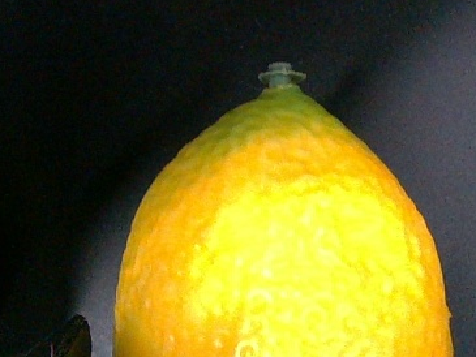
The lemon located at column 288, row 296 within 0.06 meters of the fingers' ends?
Yes
